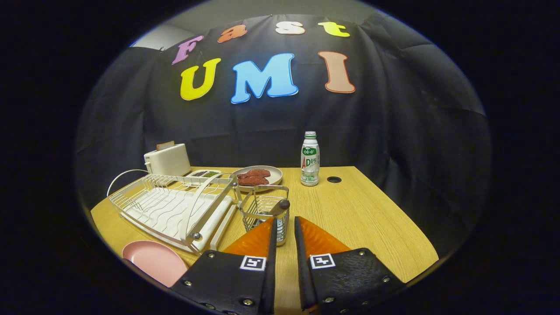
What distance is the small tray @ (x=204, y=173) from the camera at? 57.3 cm from the camera.
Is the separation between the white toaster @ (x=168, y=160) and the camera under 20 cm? Nope.
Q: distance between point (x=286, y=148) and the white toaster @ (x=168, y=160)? Close to 55.1 cm.
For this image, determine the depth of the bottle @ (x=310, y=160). 45.0 cm from the camera.
